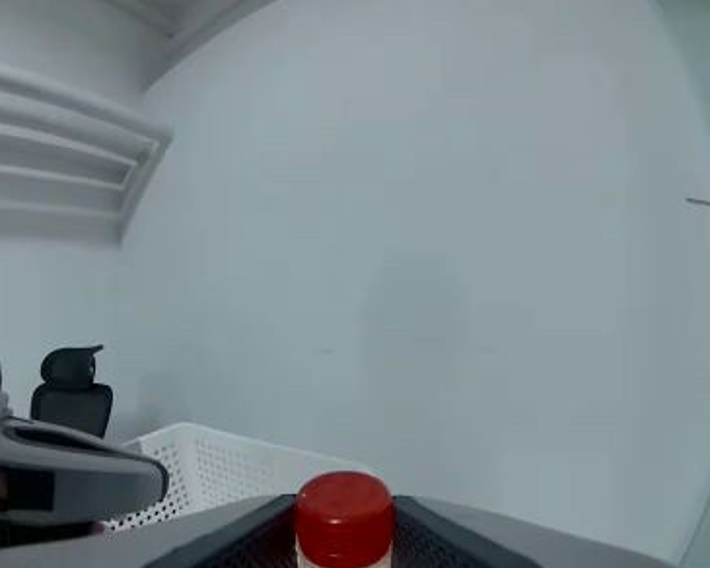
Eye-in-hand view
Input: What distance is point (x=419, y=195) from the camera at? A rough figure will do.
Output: approx. 31 inches
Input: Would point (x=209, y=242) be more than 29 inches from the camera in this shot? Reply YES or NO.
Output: YES
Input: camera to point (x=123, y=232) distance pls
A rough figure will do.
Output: approx. 54 inches
